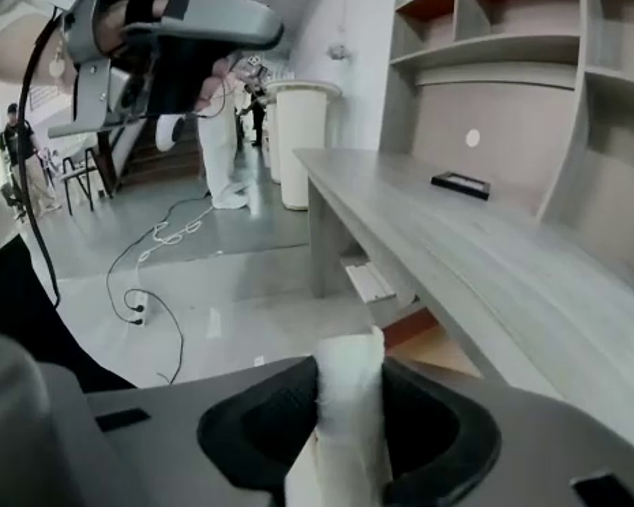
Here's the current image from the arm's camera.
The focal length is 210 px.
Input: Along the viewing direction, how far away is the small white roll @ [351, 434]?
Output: 3.5 inches
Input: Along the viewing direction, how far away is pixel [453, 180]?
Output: 14.3 inches
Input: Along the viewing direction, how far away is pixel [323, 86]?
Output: 36.6 inches
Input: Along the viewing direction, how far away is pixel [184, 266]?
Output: 34.0 inches
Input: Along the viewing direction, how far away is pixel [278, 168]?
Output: 68.2 inches
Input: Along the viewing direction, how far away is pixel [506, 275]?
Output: 4.9 inches
